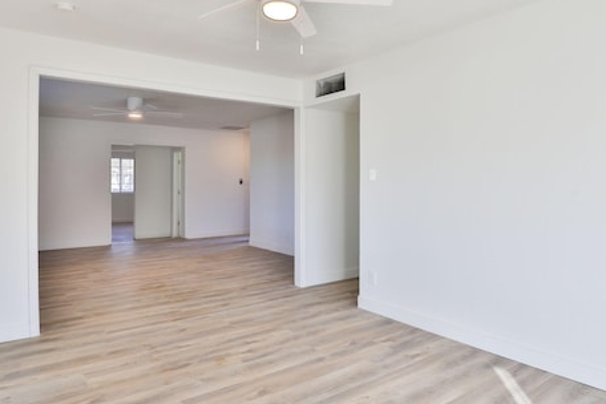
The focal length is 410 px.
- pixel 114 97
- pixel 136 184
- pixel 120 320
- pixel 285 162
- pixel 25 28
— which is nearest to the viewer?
pixel 25 28

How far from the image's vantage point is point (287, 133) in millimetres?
7113

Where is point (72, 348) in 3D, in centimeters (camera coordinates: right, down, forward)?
(-176, 111, 318)

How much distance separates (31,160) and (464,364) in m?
3.75

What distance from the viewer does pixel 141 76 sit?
3.84 m

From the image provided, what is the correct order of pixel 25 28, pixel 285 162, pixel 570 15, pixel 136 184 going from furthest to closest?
pixel 136 184
pixel 285 162
pixel 25 28
pixel 570 15

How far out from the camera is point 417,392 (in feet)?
8.33

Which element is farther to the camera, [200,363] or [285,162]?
[285,162]

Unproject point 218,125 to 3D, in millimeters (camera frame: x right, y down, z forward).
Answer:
(-1773, -1621, 8474)

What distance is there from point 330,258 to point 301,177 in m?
1.13

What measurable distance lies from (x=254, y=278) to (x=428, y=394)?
10.6ft

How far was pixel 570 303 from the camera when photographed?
268 centimetres

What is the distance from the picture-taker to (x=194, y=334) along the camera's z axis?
350 cm

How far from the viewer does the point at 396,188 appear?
3.84 meters

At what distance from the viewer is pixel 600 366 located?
8.44 feet

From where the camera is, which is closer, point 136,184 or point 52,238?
point 52,238

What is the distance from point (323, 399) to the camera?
8.10 feet

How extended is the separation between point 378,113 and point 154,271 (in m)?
3.88

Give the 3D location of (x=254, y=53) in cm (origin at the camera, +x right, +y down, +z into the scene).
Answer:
(-47, -145, 388)

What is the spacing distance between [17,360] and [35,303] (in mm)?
598

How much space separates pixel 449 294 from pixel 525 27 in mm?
2127

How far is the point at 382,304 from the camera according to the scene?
3994 mm
